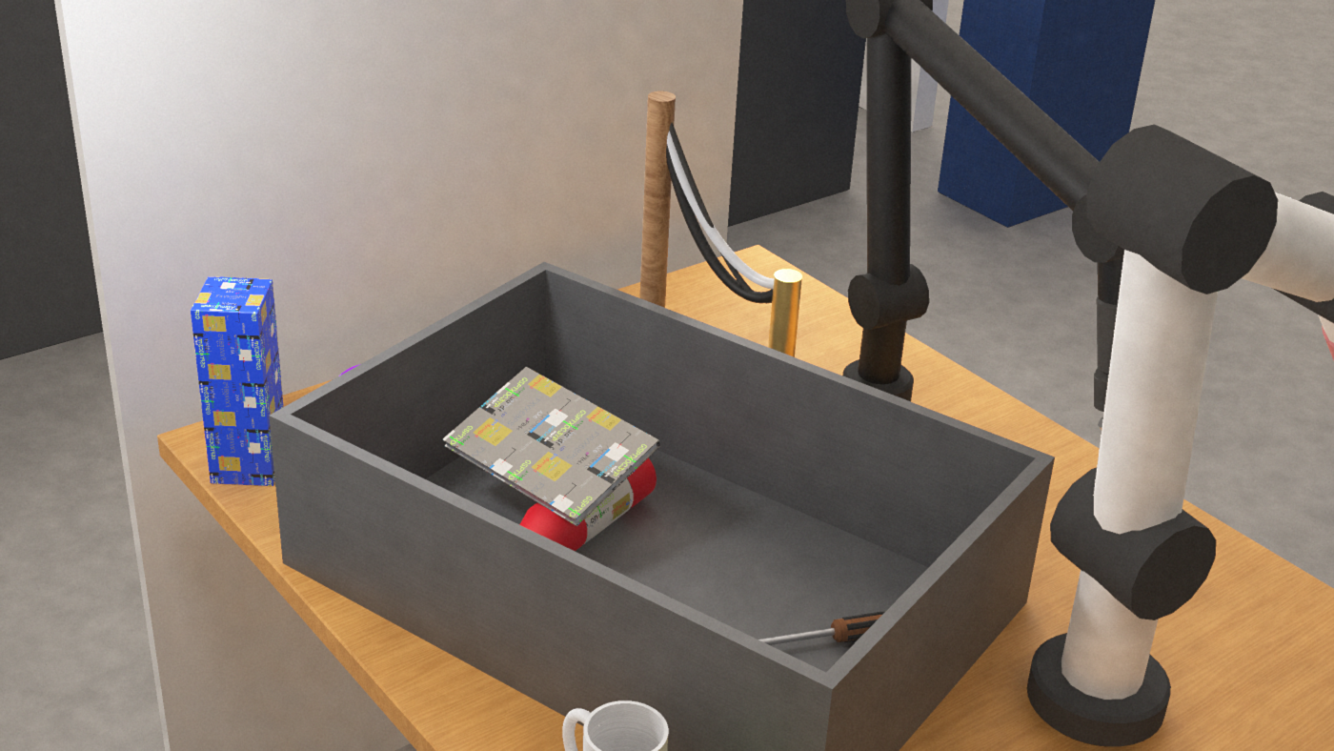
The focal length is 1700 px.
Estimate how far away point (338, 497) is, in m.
1.545
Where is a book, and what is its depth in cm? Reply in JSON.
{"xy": [552, 445], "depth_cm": 167.9}
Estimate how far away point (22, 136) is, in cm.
307.3
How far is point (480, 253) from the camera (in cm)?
209.3
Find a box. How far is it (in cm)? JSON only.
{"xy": [237, 376], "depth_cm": 168.6}
